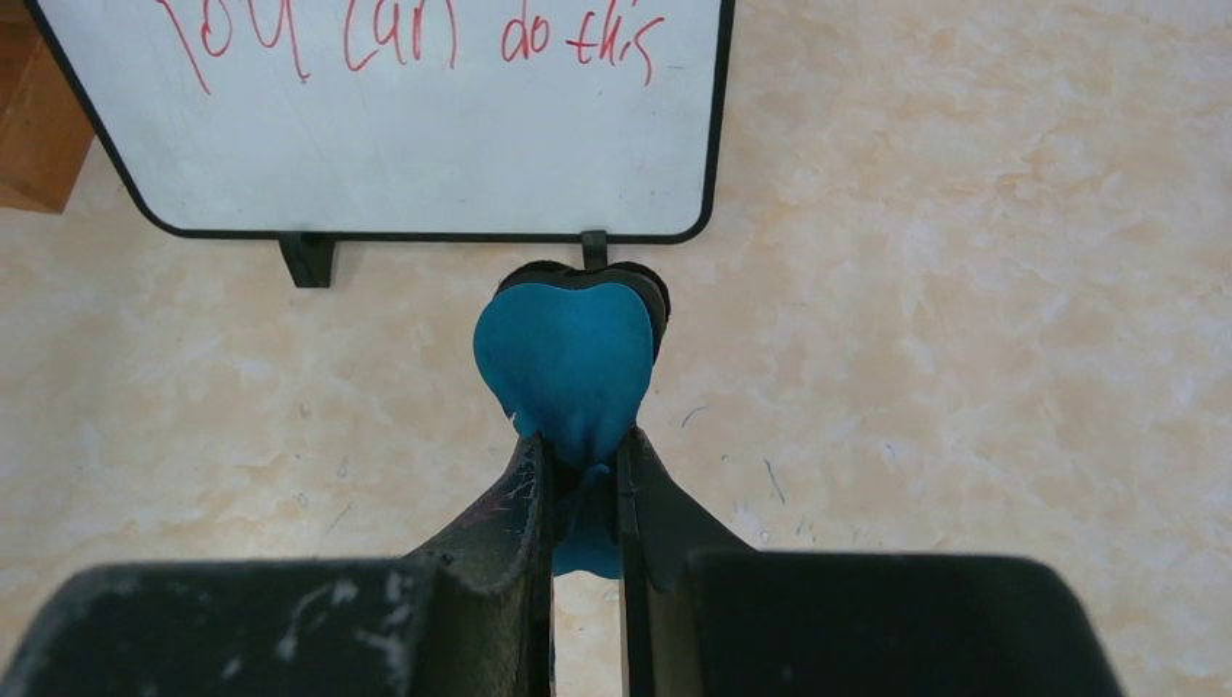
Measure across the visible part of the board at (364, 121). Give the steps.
Physical span ≈ 29.5 cm
Edges: (93, 121), (719, 121)
Apparent span = 719 - 93 = 626 px
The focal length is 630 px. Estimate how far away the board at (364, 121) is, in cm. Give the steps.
Depth = focal length * physical span / apparent span = 630 * 29.5 / 626 = 29.7 cm
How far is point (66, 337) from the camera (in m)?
0.34
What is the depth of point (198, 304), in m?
0.35
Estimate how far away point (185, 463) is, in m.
0.33
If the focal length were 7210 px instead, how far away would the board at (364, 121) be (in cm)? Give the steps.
Depth = focal length * physical span / apparent span = 7210 * 29.5 / 626 = 339.8 cm
